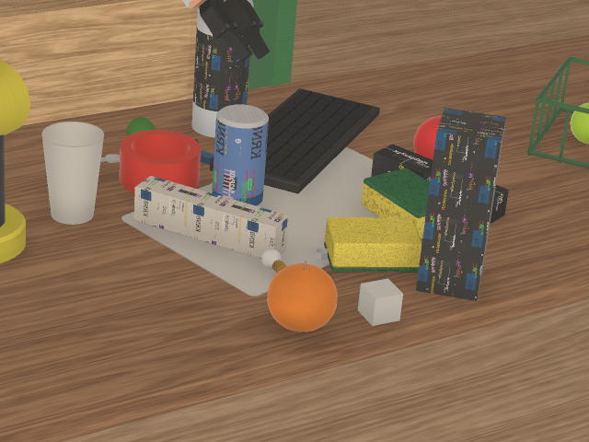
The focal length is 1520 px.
* **the surface at (x=27, y=187) distance to camera:** 195 centimeters
* **depth offset the surface at (x=182, y=63) relative to the box @ (x=460, y=203):** 221 centimeters
* **estimated 3D distance, the cube @ (x=380, y=302) to the box @ (x=460, y=203):** 15 centimeters
* **more remote of the cube @ (x=380, y=302) and the surface at (x=402, y=173):** the surface at (x=402, y=173)
* **nearer the camera, the surface at (x=512, y=251) or the surface at (x=28, y=434):** the surface at (x=28, y=434)
* **depth at the surface at (x=393, y=296):** 171 centimeters
* **3D dist the surface at (x=393, y=296) to the surface at (x=402, y=173):** 31 centimeters
